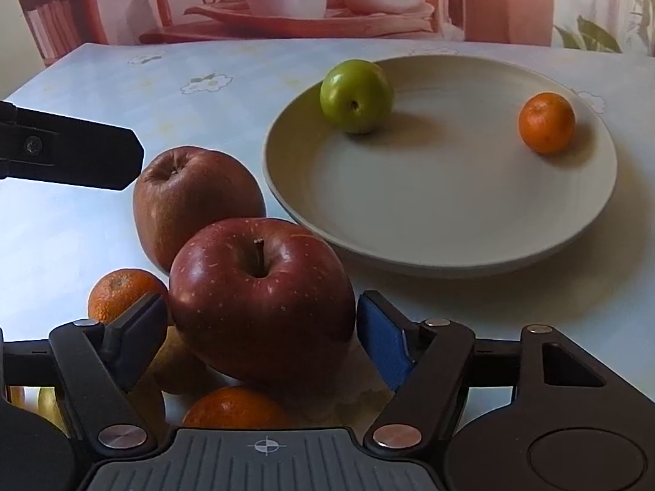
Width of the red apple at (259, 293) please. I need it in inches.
Probably around 2 in.
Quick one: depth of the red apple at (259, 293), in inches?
Roughly 5 in from the viewpoint.
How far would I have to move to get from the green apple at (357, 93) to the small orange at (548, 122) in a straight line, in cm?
About 11 cm, straight-line.
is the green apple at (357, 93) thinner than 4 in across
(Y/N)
Y
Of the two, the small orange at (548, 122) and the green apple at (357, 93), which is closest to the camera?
The small orange.
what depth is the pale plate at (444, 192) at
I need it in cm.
That's 23 cm.
